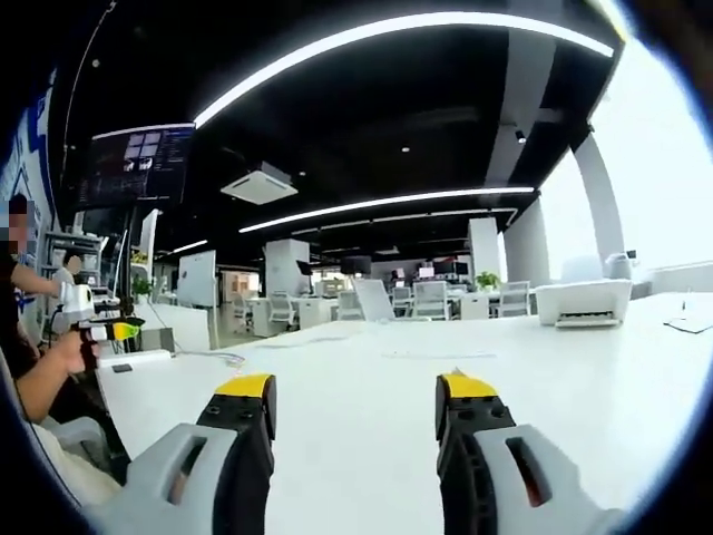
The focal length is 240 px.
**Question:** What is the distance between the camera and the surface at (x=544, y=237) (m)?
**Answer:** 3.434

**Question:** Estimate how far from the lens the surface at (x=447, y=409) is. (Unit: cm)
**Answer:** 7.4

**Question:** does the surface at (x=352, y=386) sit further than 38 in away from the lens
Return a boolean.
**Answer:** False

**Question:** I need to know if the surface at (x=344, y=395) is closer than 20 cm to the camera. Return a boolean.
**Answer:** False

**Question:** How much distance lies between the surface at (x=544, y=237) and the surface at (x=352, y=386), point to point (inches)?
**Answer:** 190.0

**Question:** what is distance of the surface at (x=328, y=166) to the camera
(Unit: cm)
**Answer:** 327.3

